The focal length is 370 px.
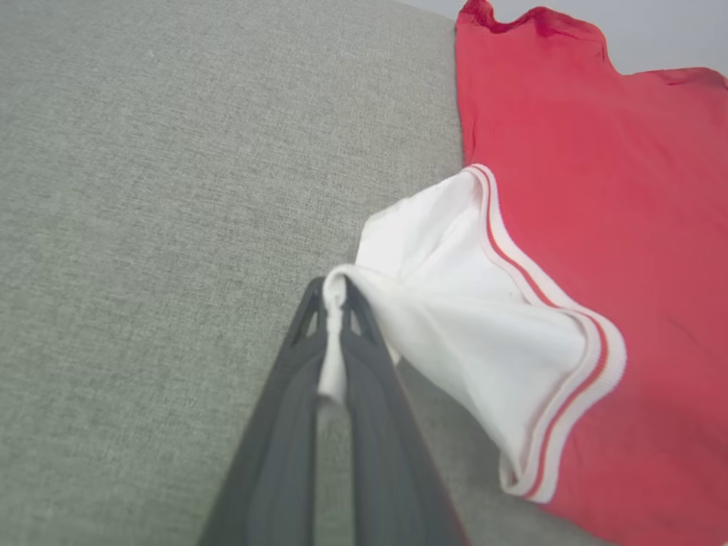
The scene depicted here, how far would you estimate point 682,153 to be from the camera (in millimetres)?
272

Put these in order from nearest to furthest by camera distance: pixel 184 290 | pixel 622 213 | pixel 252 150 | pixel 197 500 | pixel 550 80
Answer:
pixel 197 500, pixel 184 290, pixel 252 150, pixel 622 213, pixel 550 80

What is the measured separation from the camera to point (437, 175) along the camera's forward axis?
0.20 meters

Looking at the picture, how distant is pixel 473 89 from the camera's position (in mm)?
259

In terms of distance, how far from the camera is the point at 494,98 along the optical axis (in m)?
0.26

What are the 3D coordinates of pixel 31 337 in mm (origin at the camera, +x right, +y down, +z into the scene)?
(-117, 23, 122)

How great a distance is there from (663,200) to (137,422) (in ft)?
1.00

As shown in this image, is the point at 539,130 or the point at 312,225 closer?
the point at 312,225

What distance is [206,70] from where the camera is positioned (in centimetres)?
20.6

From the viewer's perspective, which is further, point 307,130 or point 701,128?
point 701,128

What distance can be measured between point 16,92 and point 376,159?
0.19 m

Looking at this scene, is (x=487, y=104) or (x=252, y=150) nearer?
(x=252, y=150)

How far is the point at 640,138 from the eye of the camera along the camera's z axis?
0.27 meters

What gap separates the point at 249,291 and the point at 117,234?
5.9 cm

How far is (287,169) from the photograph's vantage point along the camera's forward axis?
179 millimetres

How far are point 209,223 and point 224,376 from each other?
2.56 inches

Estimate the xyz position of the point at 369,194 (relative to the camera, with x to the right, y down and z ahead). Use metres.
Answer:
(0.002, -0.039, 0.183)

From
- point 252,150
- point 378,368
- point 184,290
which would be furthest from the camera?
point 252,150

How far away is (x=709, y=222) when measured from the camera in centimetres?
23.4

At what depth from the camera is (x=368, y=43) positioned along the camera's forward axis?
269mm

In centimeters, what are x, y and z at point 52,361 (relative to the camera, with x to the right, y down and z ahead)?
(-10.7, 3.1, 12.1)

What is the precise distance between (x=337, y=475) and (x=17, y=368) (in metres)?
0.11

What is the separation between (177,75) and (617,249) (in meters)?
0.26
